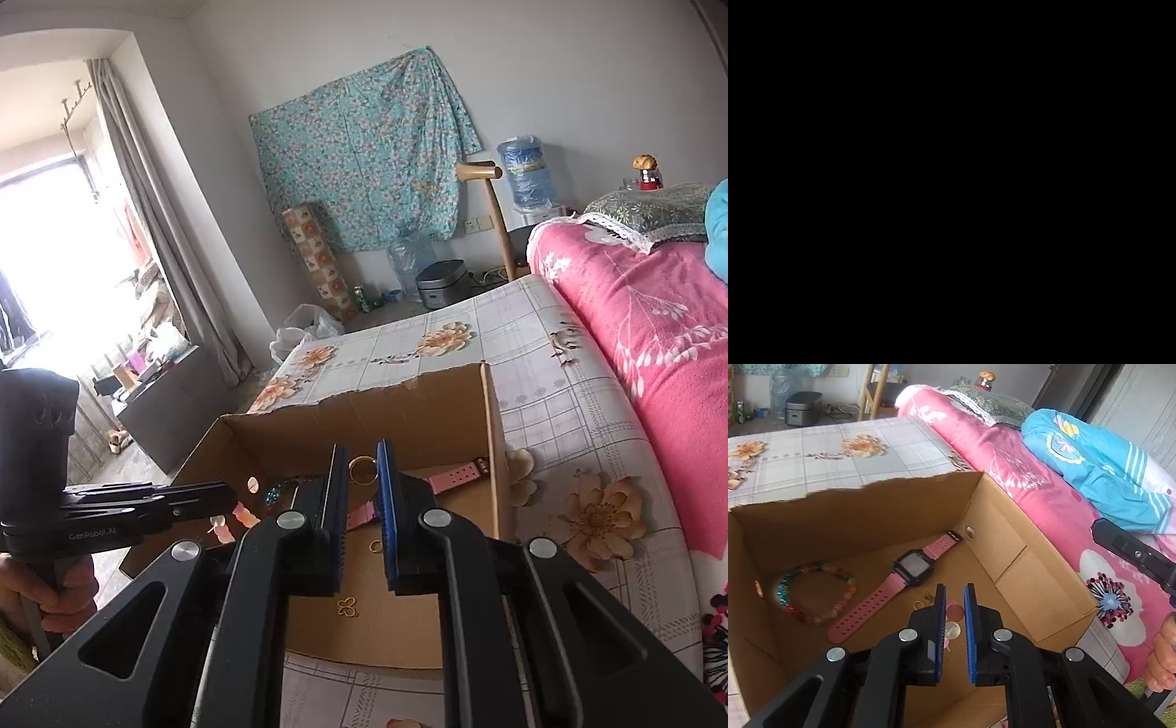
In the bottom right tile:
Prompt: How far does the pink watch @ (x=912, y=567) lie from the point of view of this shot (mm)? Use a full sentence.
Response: The pink watch @ (x=912, y=567) sits 279 millimeters from the camera.

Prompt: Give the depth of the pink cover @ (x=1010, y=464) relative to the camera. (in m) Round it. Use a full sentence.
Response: The camera is separated from the pink cover @ (x=1010, y=464) by 0.53 meters.

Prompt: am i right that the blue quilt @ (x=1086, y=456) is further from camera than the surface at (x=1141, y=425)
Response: no

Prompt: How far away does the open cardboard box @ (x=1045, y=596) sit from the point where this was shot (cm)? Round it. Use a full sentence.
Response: The camera sees the open cardboard box @ (x=1045, y=596) at a depth of 26 centimeters.

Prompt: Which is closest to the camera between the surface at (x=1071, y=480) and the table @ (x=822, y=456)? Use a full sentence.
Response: Between the surface at (x=1071, y=480) and the table @ (x=822, y=456), the one more in the foreground is the table @ (x=822, y=456).

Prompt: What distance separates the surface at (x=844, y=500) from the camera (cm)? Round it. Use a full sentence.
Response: The camera sees the surface at (x=844, y=500) at a depth of 20 centimeters.

